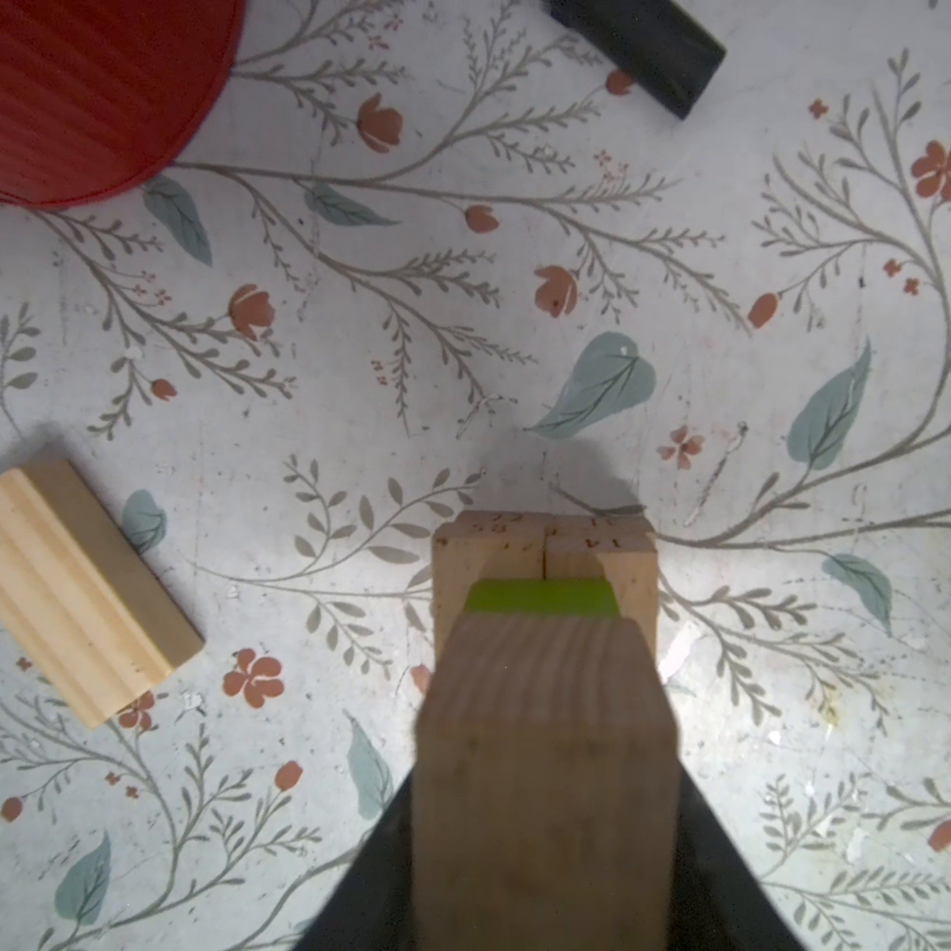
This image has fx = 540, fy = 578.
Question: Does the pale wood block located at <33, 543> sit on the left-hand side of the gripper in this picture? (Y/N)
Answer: Y.

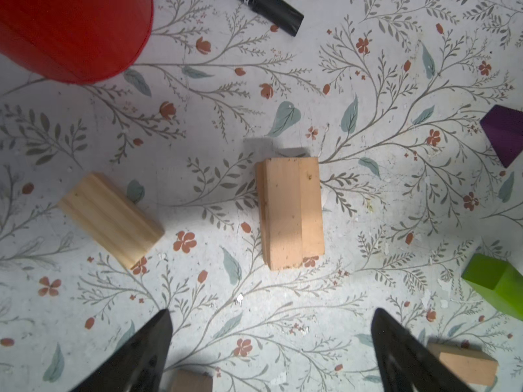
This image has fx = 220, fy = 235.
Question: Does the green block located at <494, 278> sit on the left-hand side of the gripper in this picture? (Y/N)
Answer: N.

